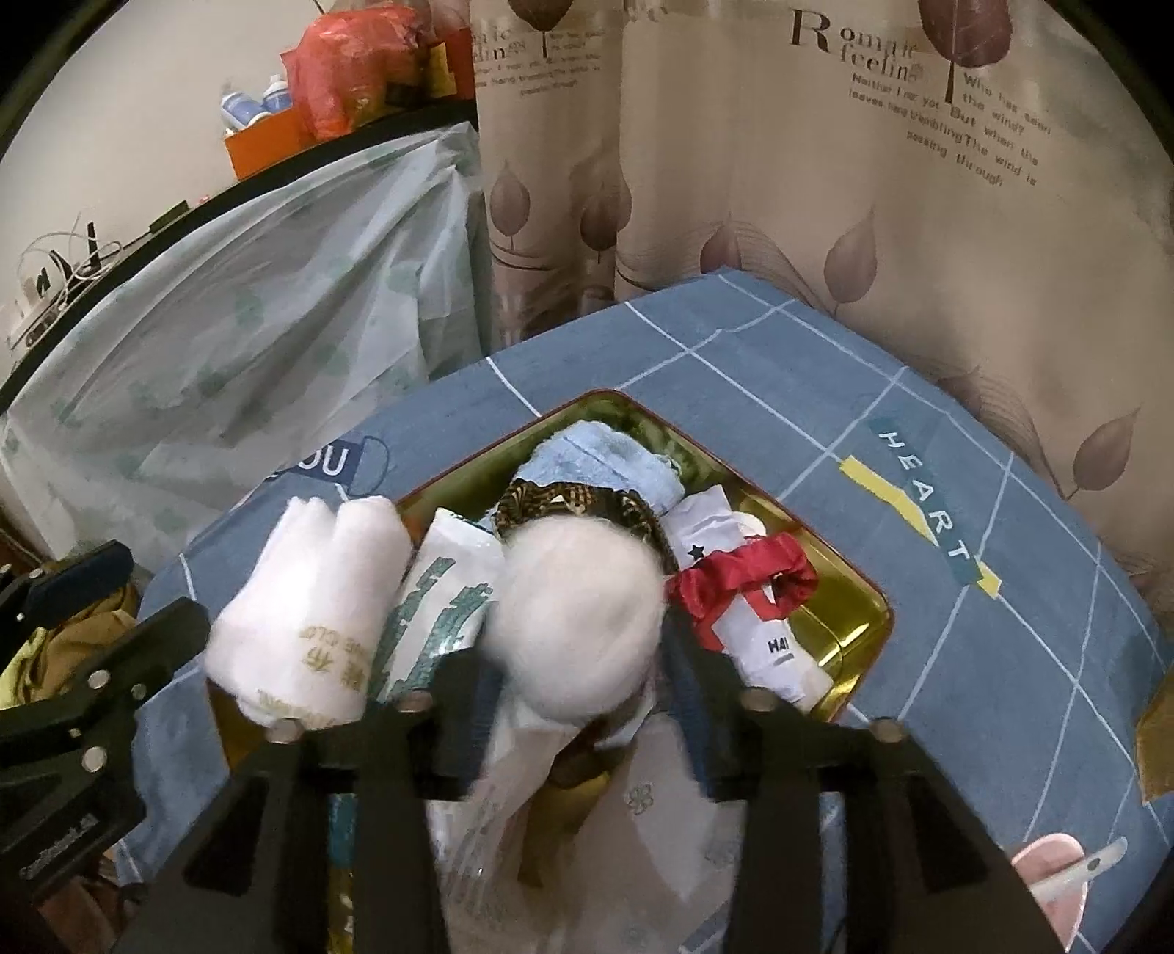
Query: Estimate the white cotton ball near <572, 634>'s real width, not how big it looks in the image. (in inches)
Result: 1.5 in.
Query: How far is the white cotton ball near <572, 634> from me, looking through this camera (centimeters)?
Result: 9.3 cm.
